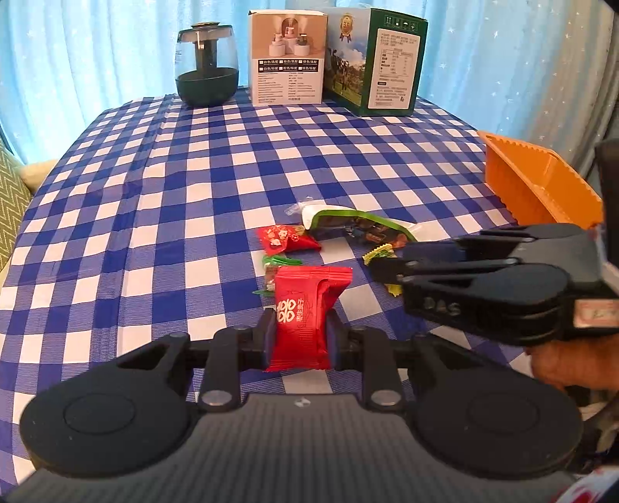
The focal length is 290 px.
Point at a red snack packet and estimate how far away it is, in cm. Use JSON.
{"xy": [305, 309], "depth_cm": 14.2}
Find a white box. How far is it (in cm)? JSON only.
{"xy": [286, 58], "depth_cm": 43.0}
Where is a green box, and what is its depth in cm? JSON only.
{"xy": [381, 64], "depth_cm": 40.1}
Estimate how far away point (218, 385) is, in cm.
6.4
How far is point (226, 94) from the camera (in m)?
0.482
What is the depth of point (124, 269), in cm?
21.3
